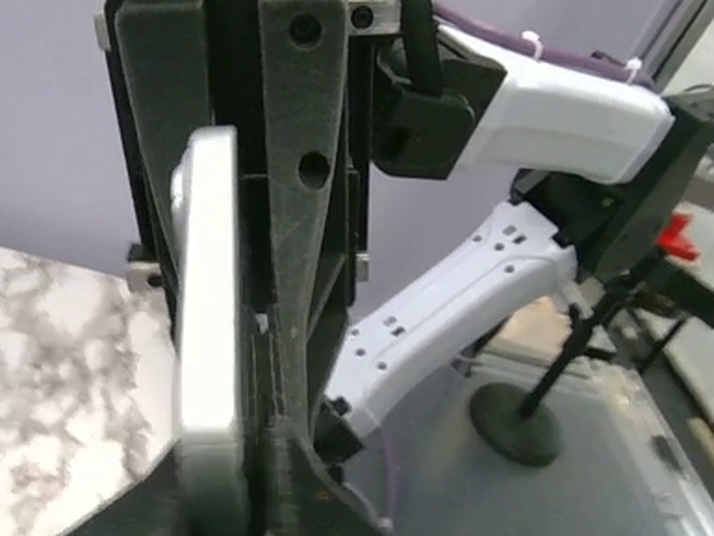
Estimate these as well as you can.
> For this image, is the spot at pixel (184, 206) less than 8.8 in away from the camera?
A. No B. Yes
B
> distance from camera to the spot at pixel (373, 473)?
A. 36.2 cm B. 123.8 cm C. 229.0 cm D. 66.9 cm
D
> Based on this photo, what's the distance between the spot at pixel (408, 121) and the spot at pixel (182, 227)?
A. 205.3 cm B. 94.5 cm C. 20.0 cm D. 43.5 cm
C
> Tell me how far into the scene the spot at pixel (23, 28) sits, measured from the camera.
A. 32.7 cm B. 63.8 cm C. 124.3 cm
B
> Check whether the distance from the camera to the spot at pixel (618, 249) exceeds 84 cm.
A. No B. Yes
A
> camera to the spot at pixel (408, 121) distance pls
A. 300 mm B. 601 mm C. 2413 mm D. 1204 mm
A
